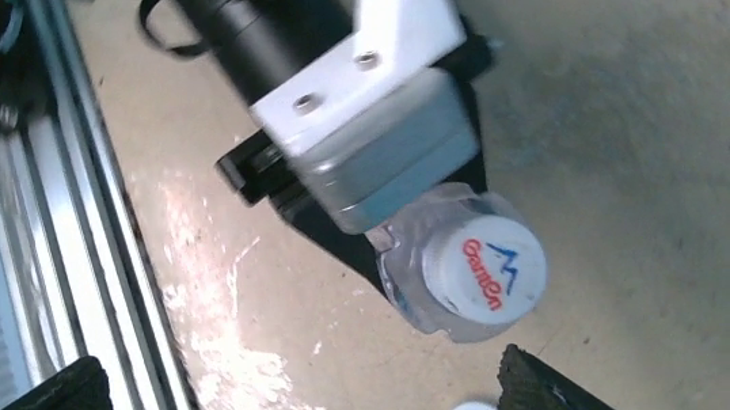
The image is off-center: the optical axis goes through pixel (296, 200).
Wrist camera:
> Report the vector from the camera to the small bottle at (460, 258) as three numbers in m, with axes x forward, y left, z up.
(0.151, -0.047, -0.016)
